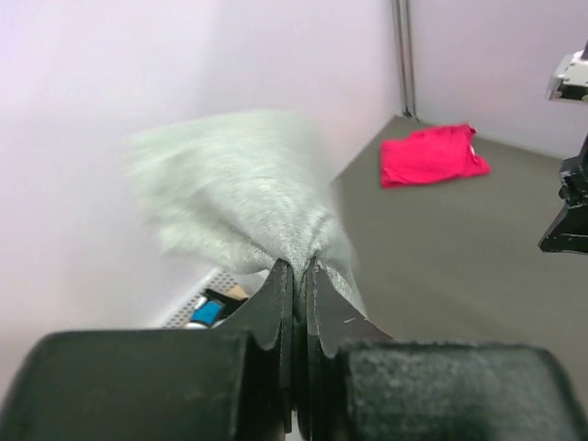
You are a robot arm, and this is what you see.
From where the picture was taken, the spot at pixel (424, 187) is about 83.0 cm away.
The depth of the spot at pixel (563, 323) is 58.2 cm.
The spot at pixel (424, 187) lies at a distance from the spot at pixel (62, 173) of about 70.4 cm.
